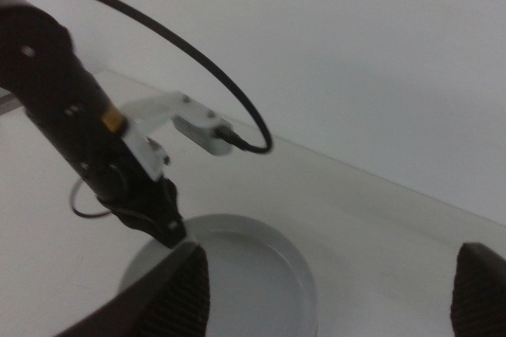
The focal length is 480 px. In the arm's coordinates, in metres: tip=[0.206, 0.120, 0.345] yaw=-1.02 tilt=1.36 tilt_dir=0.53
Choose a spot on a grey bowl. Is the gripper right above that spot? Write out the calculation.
Grey bowl: at (246, 273)
Going straight down, the gripper lands: below the image
Gap right in the image ≈ -0.053 m
Gap up in the image ≈ 0.290 m
Image right, in the arm's axes = (cos(yaw), sin(yaw)) = (cos(-1.02), sin(-1.02)) = (0.523, -0.852)
Image up, in the arm's axes = (-sin(yaw), cos(yaw)) = (0.852, 0.523)
Move = gap right * image right + gap up * image up = -0.053 * (0.523, -0.852) + 0.290 * (0.852, 0.523) = (0.219, 0.197) m
Target = tip + move = (0.206, 0.120) + (0.219, 0.197) = (0.425, 0.317) m
Distance to move = sqrt(0.219^2 + 0.197^2) = 0.295 m
Lined up (within 0.02 m)? 0.295 >= 0.02, so no
